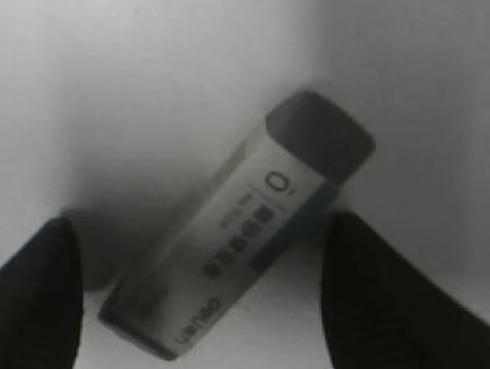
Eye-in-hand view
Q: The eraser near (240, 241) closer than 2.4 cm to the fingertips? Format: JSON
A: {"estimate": true}
